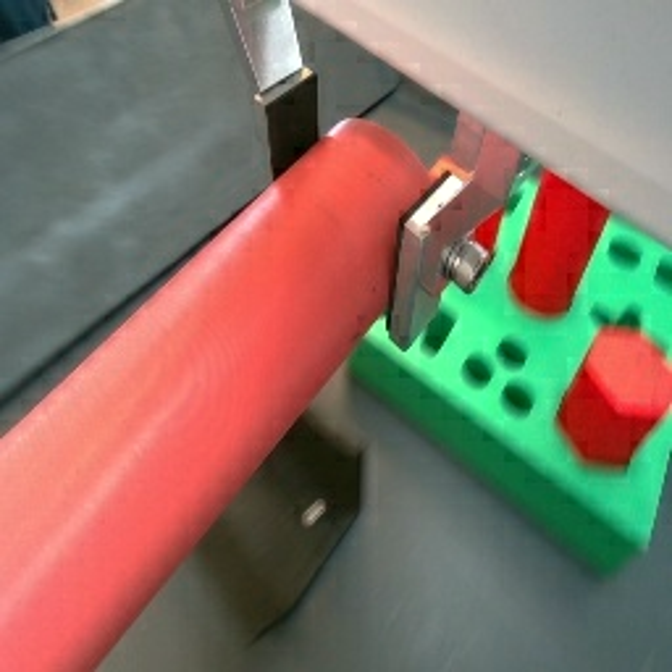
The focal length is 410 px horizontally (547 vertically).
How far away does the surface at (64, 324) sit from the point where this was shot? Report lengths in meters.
0.400 m

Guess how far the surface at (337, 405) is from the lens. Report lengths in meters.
0.360 m

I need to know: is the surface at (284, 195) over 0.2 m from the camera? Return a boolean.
false

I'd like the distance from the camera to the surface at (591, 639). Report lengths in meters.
0.265 m

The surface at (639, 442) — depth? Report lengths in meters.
0.248 m

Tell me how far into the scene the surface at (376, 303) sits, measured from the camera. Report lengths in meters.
0.134 m

